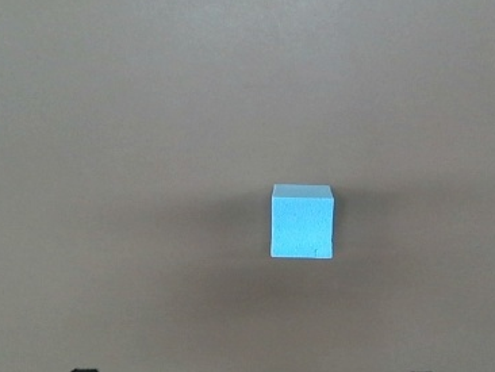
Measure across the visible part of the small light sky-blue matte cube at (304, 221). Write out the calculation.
Physical size ≈ 5.8 cm
Edge pixels: (273, 220), (332, 222)
Apparent size = √((332 − 273)² + (222 − 220)²) = 59 px
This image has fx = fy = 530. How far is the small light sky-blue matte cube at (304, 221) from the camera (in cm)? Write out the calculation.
Distance from the camera = focal length × physical size / apparent size = 530 × 5.8 / 59 = 52.1 cm
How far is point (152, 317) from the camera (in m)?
0.595
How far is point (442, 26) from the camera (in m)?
0.521
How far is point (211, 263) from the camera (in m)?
0.580
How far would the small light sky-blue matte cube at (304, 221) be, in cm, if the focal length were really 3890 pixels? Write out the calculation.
Distance from the camera = focal length × physical size / apparent size = 3890 × 5.8 / 59 = 382.4 cm
